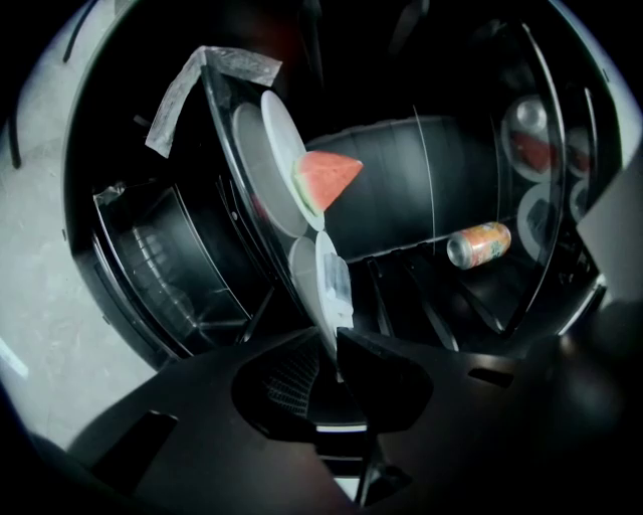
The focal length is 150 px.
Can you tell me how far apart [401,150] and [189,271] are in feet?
1.599

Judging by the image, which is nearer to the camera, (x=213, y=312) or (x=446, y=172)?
(x=446, y=172)

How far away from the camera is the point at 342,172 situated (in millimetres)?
131

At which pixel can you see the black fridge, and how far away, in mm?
[423,191], 274 mm

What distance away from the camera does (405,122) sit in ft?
0.719

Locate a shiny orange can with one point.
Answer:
(478,245)

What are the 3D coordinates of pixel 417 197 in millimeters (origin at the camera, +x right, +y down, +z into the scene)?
(197, -121, 281)

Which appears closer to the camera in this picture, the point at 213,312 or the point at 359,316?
the point at 359,316

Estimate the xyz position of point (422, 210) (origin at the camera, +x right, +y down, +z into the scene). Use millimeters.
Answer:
(213, -96, 291)

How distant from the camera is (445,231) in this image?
0.301m

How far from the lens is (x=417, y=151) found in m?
0.241

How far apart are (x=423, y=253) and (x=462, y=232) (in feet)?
0.350

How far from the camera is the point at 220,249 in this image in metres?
0.261

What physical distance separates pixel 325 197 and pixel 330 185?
0.040 feet

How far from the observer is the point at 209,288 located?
0.262 meters

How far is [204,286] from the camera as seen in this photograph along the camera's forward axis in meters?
0.261

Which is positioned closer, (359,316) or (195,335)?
(359,316)

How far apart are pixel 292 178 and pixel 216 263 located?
230 millimetres

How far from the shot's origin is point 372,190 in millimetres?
285
